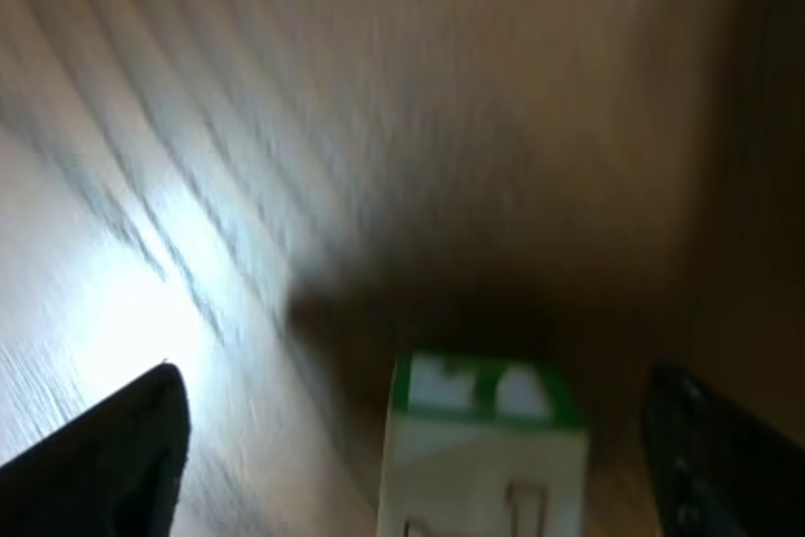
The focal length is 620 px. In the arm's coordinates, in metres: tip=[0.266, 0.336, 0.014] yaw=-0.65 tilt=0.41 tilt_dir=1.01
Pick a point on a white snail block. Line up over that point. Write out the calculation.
White snail block: pixel (483, 432)
Where the gripper would land: (403, 417)
Error right in the picture ≈ 0.012 m
Error up in the picture ≈ 0.000 m
Picture right, in the arm's axes = (cos(yaw), sin(yaw)) = (cos(-0.65), sin(-0.65)) = (0.796, -0.605)
Picture up, in the arm's axes = (-sin(yaw), cos(yaw)) = (0.605, 0.796)
Move = error right * picture right + error up * picture up = 0.012 * (0.796, -0.605) + 0.000 * (0.605, 0.796) = (0.010, -0.007) m
Target = tip + move = (0.266, 0.336) + (0.010, -0.007) = (0.276, 0.329) m
Distance to move = sqrt(0.010^2 + (-0.007)^2) = 0.012 m
Lined up already (within 0.02 m)? 0.012 < 0.02, so yes
